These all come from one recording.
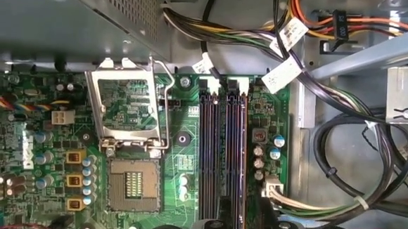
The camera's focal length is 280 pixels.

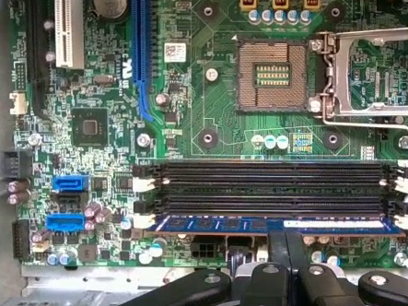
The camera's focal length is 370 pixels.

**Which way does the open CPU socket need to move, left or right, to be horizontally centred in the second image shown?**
left

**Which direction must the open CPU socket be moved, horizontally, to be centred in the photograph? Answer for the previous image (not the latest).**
right

